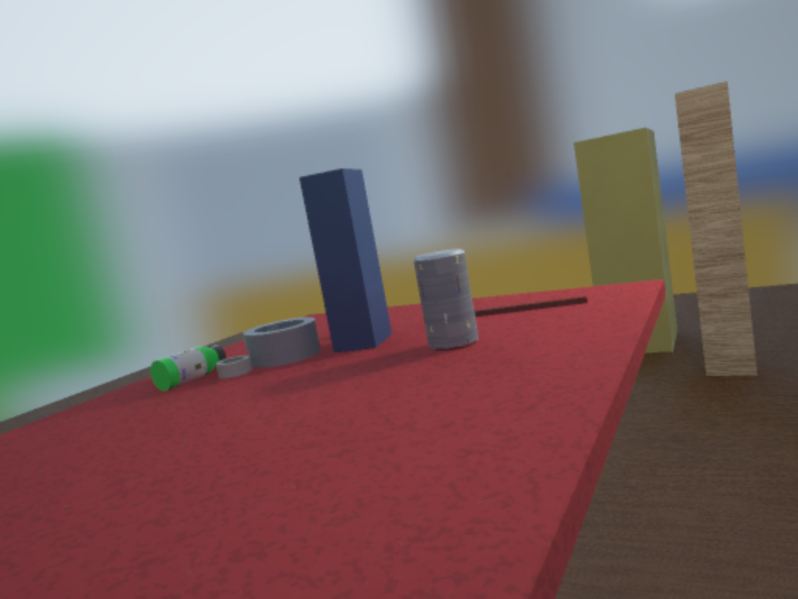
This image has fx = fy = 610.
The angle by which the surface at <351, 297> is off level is 90°.
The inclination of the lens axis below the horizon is 8°.
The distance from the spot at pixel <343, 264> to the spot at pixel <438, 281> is 6.4 inches.
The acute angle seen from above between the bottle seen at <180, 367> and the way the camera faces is 35°.
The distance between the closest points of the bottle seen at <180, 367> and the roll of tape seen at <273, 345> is 1.2 inches.
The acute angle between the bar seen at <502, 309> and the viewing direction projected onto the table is 73°.
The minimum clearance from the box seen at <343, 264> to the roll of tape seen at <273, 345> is 1.2 inches.
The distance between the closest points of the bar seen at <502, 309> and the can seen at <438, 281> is 5.5 inches.
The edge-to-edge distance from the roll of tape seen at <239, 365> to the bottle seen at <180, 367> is 0.4 inches.
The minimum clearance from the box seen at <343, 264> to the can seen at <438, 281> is 3.5 inches.
